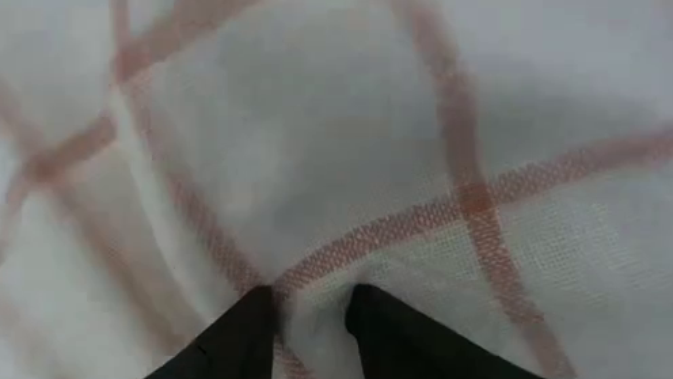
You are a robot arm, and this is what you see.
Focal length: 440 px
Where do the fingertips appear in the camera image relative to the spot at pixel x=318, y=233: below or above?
Below

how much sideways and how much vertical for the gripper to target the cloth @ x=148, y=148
Left: 42 mm, then up: 38 mm

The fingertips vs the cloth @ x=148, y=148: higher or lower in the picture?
Lower

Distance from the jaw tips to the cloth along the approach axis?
~9 mm

